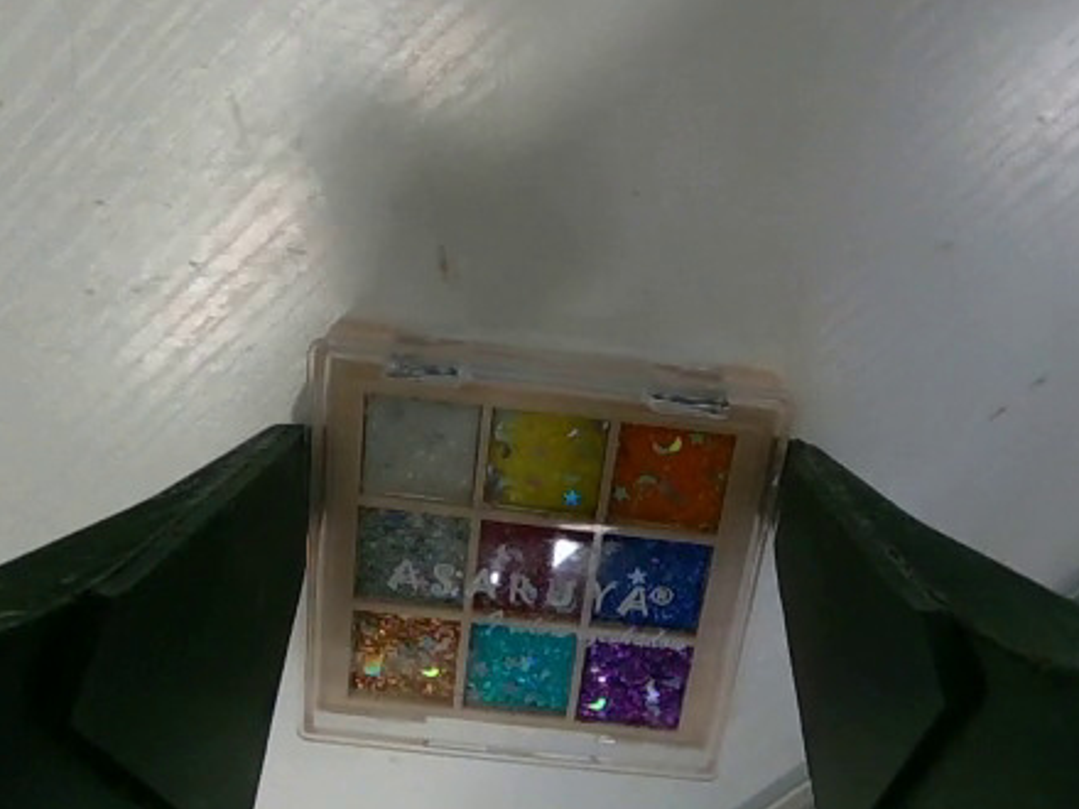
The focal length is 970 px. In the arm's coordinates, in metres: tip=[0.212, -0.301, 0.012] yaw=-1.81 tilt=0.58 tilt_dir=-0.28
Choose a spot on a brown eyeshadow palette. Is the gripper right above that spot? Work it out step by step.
Brown eyeshadow palette: at (540, 520)
Going straight down, the gripper lands at: (542, 459)
Offset right in the image ≈ -0.001 m
Offset up in the image ≈ -0.005 m
Image right, in the arm's axes = (cos(yaw), sin(yaw)) = (cos(-1.81), sin(-1.81)) = (-0.237, -0.972)
Image up, in the arm's axes = (-sin(yaw), cos(yaw)) = (0.972, -0.237)
Move = offset right · image right + offset up · image up = -0.001 · (-0.237, -0.972) + (-0.005) · (0.972, -0.237) = (-0.005, 0.002) m
Goal = tip + move = (0.212, -0.301) + (-0.005, 0.002) = (0.207, -0.299) m
Distance to move = √((-0.005)² + 0.002²) = 0.005 m
Lined up (within 0.02 m)? 0.005 < 0.02, so yes
